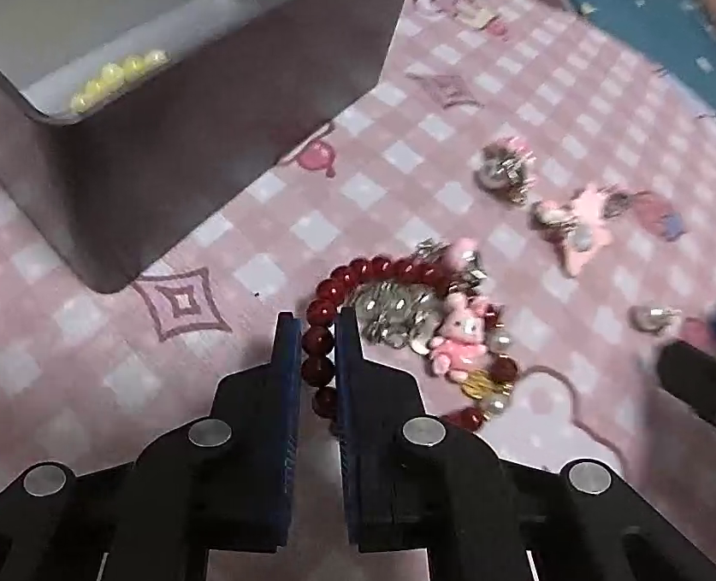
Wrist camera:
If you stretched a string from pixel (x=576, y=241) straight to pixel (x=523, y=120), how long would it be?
roughly 6.7 cm
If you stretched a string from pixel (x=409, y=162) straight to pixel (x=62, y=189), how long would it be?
roughly 12.5 cm
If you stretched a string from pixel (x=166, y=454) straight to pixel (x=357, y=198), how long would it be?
roughly 11.9 cm
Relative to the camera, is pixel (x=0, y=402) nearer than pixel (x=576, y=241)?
yes
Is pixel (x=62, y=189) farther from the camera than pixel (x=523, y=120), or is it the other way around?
pixel (x=523, y=120)
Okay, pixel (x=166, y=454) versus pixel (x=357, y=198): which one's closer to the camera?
pixel (x=166, y=454)
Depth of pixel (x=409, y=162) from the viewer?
roughly 18.9 cm
